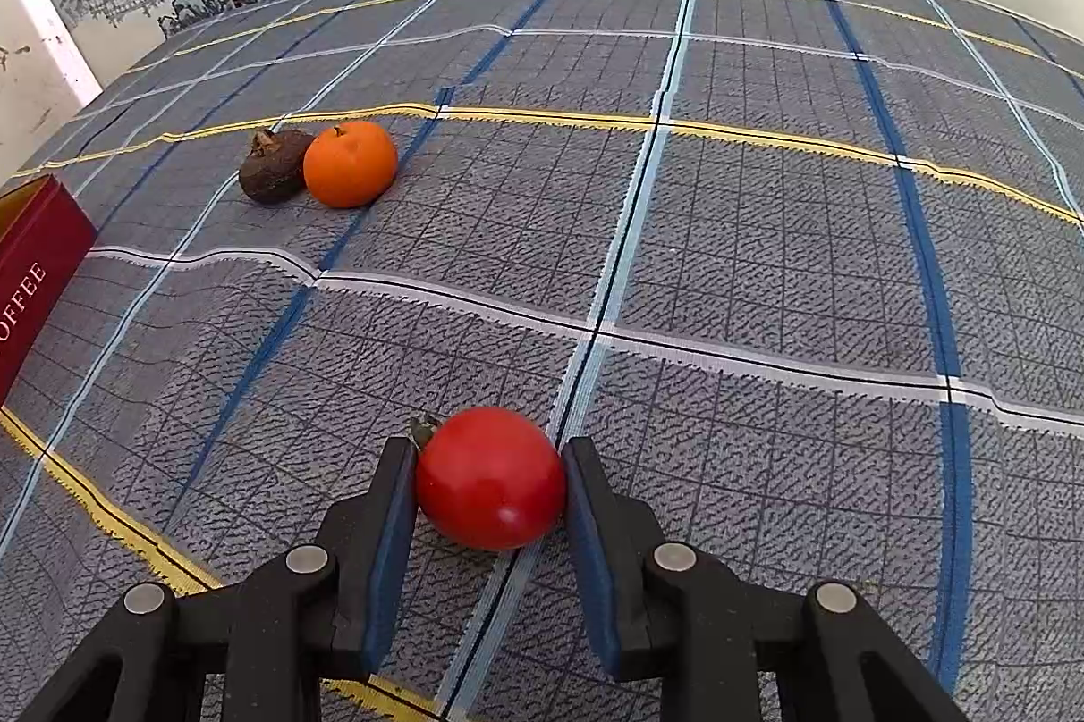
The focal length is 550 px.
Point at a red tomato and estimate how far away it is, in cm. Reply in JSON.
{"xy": [488, 471], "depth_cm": 10.6}
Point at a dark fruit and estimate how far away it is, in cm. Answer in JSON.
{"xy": [269, 176], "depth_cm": 22.3}
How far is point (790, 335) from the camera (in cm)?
13.6
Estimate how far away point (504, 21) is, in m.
0.327
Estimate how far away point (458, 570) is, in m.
0.118
